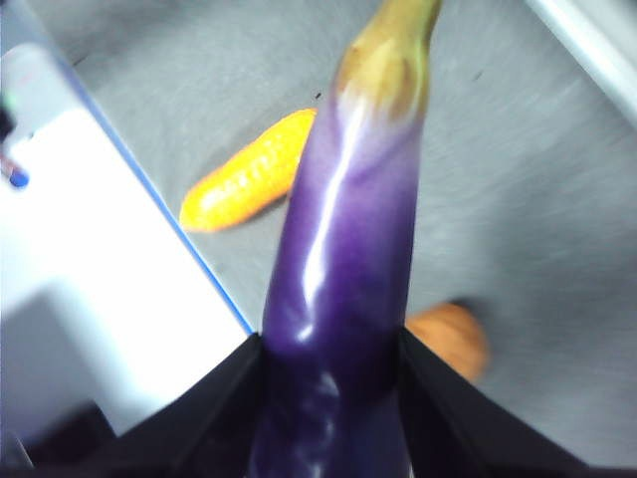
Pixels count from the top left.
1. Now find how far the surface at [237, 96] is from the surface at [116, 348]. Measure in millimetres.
225
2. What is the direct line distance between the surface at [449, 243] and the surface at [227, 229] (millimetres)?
172
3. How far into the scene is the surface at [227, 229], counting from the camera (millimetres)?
358
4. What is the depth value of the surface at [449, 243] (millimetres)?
332
